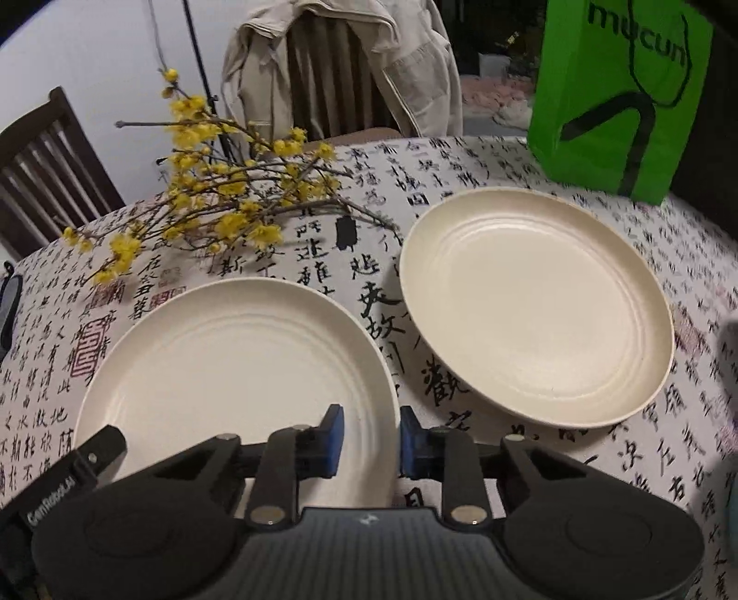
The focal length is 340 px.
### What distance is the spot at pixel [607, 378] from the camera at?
18.6 centimeters.

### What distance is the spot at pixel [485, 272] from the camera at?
23.8 centimeters.

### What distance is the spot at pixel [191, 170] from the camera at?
22.6 centimeters.

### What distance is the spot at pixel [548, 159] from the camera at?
30.8 centimeters.

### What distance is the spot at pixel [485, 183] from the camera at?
31.0 centimeters.

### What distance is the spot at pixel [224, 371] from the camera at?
18.2 centimeters.

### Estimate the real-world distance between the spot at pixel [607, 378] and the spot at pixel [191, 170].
34.3 centimeters.

